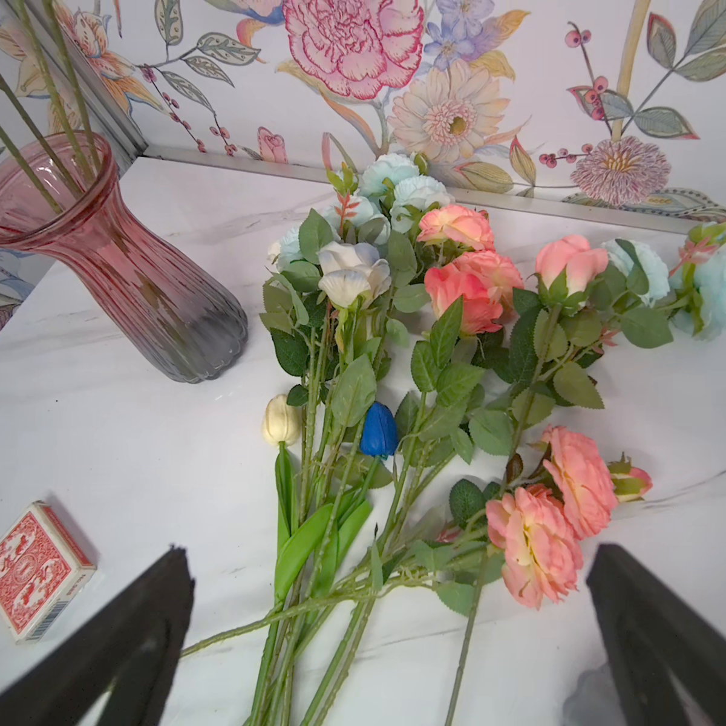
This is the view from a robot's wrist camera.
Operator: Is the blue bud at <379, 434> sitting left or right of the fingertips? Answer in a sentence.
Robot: To bring the tool in line with the blue bud at <379, 434>, nudge it left.
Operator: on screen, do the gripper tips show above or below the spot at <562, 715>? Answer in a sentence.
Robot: In the 2D image, the gripper tips are above the spot at <562, 715>.
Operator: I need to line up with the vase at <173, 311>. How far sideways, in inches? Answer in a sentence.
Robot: To be in line with the vase at <173, 311>, the fingertips should slide 7.8 inches to the left.
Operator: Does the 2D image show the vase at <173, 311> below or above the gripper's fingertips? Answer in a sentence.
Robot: In the 2D image, the vase at <173, 311> is above the gripper's fingertips.
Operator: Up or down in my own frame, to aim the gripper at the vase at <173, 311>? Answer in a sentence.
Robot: In the tool frame, pointing straight at the vase at <173, 311> requires the gripper to move down.
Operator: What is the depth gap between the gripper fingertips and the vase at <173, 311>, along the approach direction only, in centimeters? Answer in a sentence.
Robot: Measured along the approach axis, the fingertips are short of the vase at <173, 311> by 28.0 centimeters.
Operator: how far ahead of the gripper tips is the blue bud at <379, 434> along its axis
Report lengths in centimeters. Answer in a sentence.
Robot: Counting only the direction the gripper points, the blue bud at <379, 434> is ahead of the jaw tips by 21.6 centimeters.
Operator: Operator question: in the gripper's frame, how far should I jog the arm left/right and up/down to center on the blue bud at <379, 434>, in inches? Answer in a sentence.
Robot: The sideways and vertical offset from the gripper's axis to the blue bud at <379, 434> is 0.4 inches to the left and 5.0 inches down.
